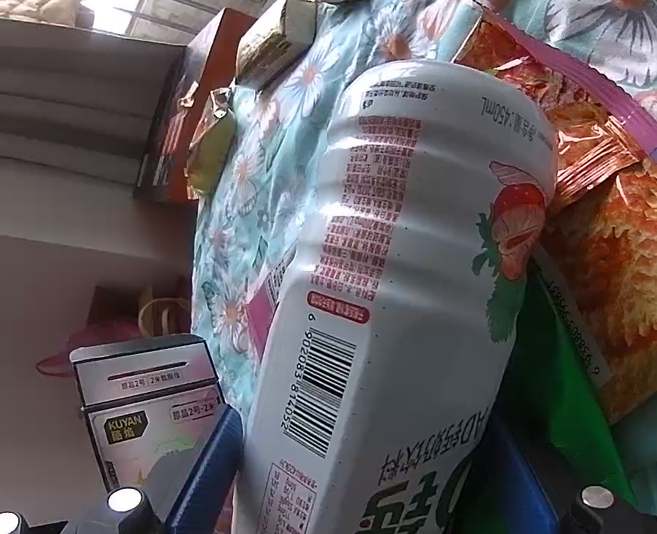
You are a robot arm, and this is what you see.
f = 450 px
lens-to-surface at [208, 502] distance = 3.5 in.
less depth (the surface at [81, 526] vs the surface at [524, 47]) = The surface at [81, 526].
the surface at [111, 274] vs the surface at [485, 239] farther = The surface at [111, 274].
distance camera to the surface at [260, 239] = 12.0 in.
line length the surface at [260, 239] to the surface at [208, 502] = 8.9 in.
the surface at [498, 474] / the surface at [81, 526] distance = 3.7 in.
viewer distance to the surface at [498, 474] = 3.7 in.
